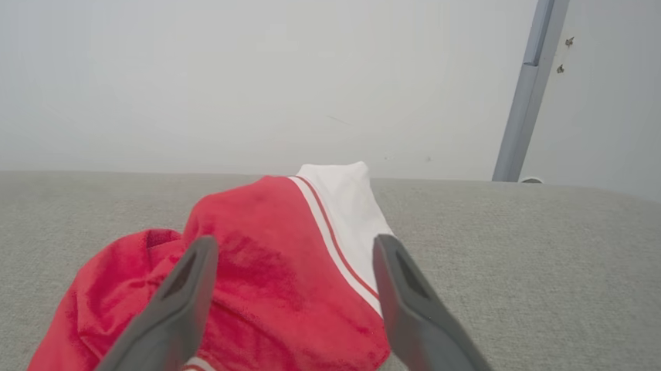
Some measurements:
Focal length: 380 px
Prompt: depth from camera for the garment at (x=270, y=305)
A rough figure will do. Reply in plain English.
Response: The garment at (x=270, y=305) has a depth from the camera of 21cm.

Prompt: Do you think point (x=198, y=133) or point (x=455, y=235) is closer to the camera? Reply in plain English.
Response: Comparing point (x=198, y=133) and point (x=455, y=235), the smaller distance from the camera belongs to point (x=455, y=235).

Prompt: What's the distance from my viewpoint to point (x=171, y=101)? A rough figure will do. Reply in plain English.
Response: Point (x=171, y=101) is at a depth of 52cm.

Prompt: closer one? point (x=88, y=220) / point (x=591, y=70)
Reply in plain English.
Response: Between point (x=88, y=220) and point (x=591, y=70), the one closer to the camera is point (x=88, y=220).

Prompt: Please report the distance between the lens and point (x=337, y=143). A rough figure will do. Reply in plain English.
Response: Measured from the camera, point (x=337, y=143) is 57cm away.

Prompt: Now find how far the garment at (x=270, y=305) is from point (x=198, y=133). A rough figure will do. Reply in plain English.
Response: Straight-line distance, point (x=198, y=133) to the garment at (x=270, y=305): 40cm.

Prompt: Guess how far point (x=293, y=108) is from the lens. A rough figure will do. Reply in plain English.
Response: From the viewpoint of this photo, point (x=293, y=108) is 54cm away.

